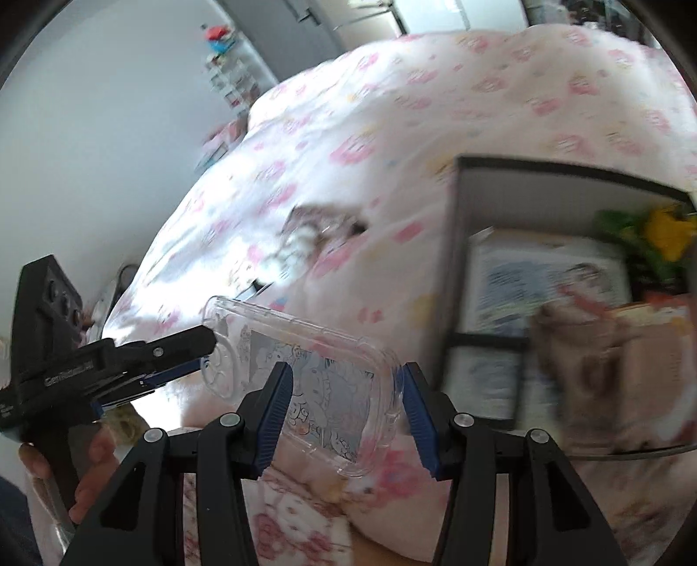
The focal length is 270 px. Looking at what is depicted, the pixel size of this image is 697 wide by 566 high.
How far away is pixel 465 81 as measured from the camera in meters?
0.487

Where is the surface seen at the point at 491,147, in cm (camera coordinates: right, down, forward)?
(21.4, -20.5, 32.7)

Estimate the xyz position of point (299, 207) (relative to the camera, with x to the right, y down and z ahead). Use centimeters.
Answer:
(-8.3, -12.9, 44.2)

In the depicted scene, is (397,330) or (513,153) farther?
(513,153)

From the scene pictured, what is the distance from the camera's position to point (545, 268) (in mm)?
201

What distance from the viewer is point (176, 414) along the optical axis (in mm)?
291

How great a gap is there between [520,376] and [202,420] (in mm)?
347

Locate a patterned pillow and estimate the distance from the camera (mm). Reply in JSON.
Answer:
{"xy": [295, 524], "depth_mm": 163}

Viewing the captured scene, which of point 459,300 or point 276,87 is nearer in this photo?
point 459,300

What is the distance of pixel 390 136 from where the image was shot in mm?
416

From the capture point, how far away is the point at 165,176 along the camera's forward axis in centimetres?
167.8

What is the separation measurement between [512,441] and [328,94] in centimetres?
89.6

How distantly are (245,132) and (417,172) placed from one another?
202.9cm

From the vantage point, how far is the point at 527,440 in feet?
0.197

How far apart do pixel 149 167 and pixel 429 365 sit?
231.2 cm

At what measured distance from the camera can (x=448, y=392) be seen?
0.623 feet

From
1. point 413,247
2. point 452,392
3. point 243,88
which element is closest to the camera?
point 452,392

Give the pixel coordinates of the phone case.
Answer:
(313, 371)

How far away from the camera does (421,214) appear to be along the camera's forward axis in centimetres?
32.8
